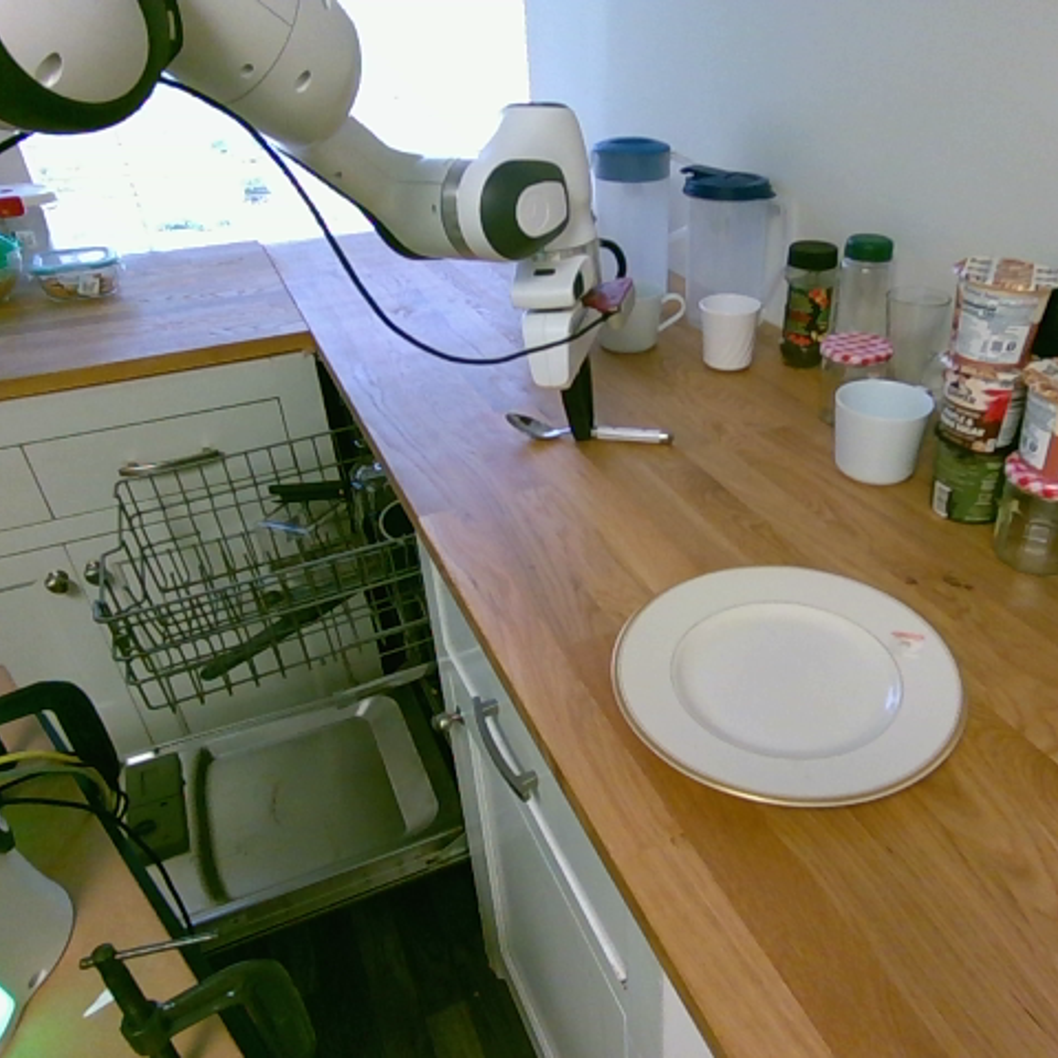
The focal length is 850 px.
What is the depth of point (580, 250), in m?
0.84
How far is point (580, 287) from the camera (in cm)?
83.8
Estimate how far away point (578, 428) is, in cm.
95.4
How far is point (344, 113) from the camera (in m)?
0.59
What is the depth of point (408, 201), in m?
0.77
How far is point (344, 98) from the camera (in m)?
0.58
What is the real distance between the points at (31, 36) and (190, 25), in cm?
12.8
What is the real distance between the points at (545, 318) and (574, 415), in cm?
14.3
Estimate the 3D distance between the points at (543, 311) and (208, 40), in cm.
37.1
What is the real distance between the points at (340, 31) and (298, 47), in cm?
3.7
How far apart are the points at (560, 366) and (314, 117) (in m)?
0.32
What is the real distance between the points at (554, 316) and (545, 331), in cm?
1.7
